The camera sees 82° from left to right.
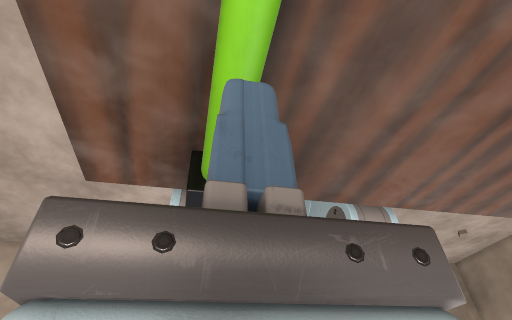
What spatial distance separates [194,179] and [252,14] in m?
0.142

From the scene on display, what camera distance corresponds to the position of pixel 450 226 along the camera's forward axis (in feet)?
5.458

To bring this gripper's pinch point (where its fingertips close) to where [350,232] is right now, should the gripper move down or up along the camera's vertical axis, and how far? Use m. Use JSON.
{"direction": "down", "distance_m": 0.037}

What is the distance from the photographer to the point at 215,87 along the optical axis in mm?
179

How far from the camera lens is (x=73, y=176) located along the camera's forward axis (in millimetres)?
1184

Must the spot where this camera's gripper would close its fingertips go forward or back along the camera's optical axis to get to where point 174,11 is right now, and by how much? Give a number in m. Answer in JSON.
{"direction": "forward", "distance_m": 0.041}

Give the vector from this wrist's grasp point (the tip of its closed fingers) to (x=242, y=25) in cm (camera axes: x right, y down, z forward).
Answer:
(-0.1, -4.7, 1.6)

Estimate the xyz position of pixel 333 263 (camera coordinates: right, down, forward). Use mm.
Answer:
(17, 23, 66)

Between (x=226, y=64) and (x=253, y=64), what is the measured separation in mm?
15

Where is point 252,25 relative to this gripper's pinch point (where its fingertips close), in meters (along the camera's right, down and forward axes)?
(0.004, -0.047, 0.015)

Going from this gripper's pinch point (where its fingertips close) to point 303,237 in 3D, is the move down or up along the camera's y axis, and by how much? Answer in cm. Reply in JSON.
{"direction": "down", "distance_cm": 3.8}

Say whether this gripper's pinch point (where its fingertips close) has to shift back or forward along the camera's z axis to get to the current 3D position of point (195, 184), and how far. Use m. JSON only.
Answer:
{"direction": "forward", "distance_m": 0.110}

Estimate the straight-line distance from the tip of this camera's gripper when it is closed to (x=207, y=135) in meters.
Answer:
0.088

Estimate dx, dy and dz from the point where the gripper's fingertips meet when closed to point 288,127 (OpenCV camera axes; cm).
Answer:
(3.3, -0.8, 11.7)

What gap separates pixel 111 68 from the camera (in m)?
0.198

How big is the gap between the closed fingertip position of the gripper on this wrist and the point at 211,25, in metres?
0.081

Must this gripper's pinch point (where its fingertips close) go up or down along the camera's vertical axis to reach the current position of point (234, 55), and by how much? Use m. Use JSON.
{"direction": "up", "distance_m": 0.036}

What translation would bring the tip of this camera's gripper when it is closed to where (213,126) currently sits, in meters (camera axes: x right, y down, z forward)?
(-0.023, -0.003, 0.071)

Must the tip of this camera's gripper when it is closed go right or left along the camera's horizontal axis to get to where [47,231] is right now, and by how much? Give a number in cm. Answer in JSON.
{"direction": "left", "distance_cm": 3.5}
